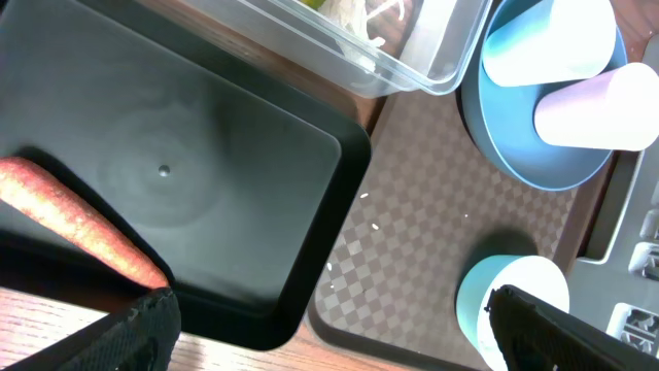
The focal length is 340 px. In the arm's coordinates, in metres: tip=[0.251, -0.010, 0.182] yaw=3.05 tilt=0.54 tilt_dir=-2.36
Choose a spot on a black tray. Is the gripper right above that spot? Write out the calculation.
Black tray: pixel (216, 161)
Spot straight below the gripper: (246, 214)
Offset right in the image ≈ -0.022 m
Offset up in the image ≈ 0.043 m
Image right, in the arm's axes = (cos(yaw), sin(yaw)) = (cos(3.05), sin(3.05)) = (-0.996, 0.091)
Image up, in the arm's axes = (-sin(yaw), cos(yaw)) = (-0.091, -0.996)
Move = offset right × image right + offset up × image up = -0.022 × (-0.996, 0.091) + 0.043 × (-0.091, -0.996) = (0.018, -0.045) m
Goal = tip + move = (0.251, -0.010) + (0.018, -0.045) = (0.269, -0.055) m
Distance to move = √(0.018² + (-0.045)²) = 0.048 m
Lined up (within 0.02 m)? 0.048 ≥ 0.02, so no
